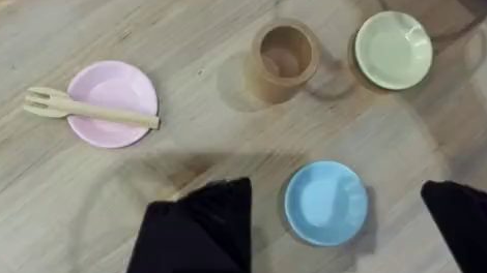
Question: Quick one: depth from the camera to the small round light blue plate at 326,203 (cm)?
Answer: 35.8

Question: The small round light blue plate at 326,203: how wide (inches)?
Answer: 3.2

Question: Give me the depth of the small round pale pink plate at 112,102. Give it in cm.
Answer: 34.1

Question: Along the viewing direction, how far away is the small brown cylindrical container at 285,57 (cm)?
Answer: 35.9

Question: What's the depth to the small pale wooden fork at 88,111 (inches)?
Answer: 12.9

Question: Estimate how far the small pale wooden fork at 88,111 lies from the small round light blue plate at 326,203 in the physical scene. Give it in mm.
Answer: 230

